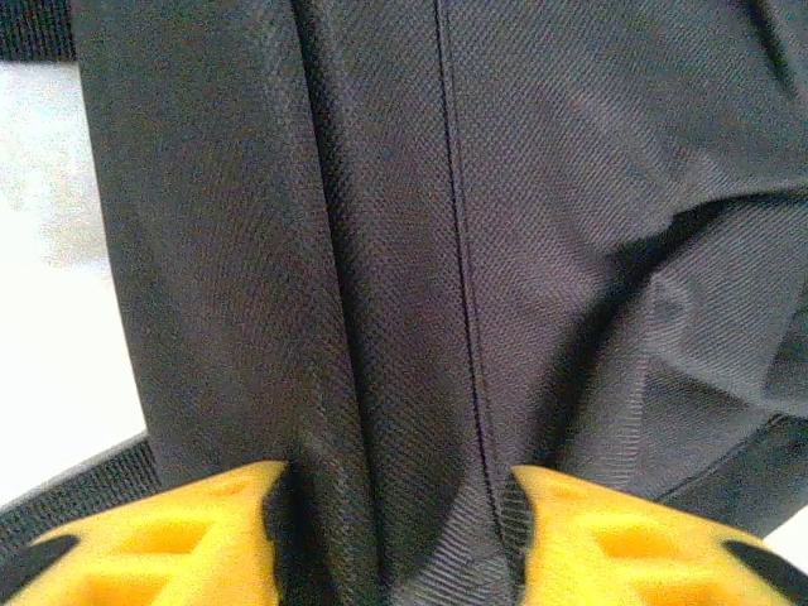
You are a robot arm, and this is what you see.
[request] Forward gap along the approach axis between gripper tips and the grey cover at pixel <436, 245>? (Unit: meters)
[reply] Approximately 0.022 m
[request] Relative to the gripper's current aim, how far over and up or down is the grey cover at pixel <436, 245>? (Unit: meters)
[reply] Right 0.007 m and up 0.040 m
